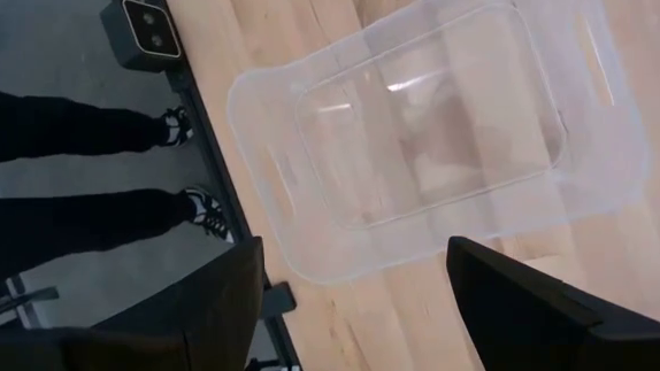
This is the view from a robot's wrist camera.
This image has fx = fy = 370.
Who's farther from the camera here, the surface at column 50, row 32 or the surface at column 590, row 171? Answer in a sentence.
The surface at column 50, row 32 is further.
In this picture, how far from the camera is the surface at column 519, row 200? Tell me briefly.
Around 26.3cm.
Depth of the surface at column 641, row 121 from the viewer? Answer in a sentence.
The surface at column 641, row 121 sits about 23.4cm away.
